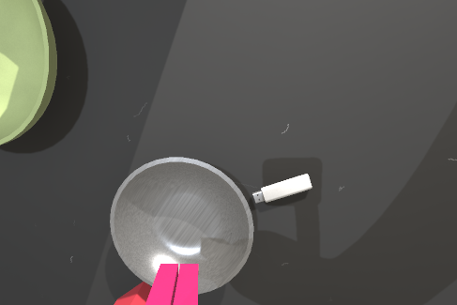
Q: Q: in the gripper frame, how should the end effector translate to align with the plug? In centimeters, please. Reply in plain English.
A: Relative to where the gripper currently aims, the plug lies 7.0 centimetres to the right and 3.8 centimetres up.
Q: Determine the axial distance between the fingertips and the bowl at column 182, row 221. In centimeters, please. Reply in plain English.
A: To be level with the bowl at column 182, row 221, the gripper must still advance 6.8 centimetres.
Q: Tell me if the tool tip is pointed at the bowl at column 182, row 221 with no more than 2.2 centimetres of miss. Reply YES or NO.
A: YES
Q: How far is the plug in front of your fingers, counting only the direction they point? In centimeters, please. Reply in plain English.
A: Depth-wise, along the approach, the plug lies in front of the fingers by 5.3 centimetres.
